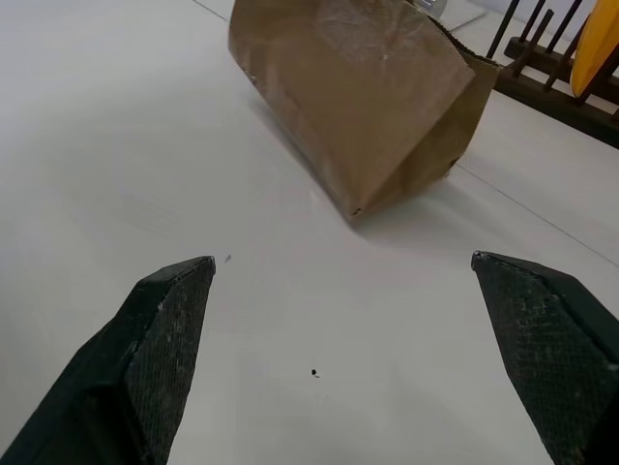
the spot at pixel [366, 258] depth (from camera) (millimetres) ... 265
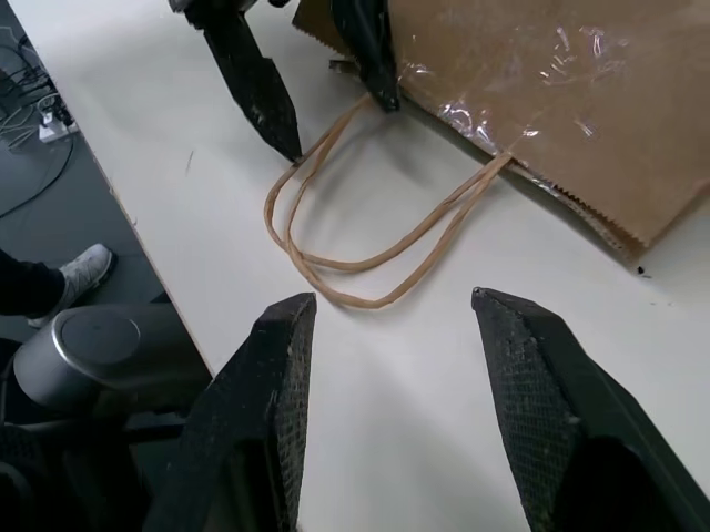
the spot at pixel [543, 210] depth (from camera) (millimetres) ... 180
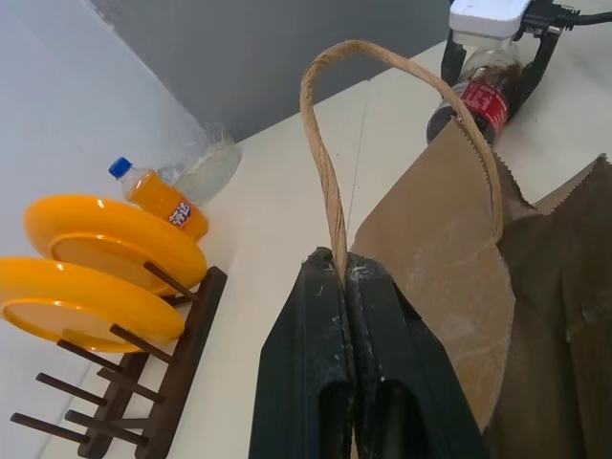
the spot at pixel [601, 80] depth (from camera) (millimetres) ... 310
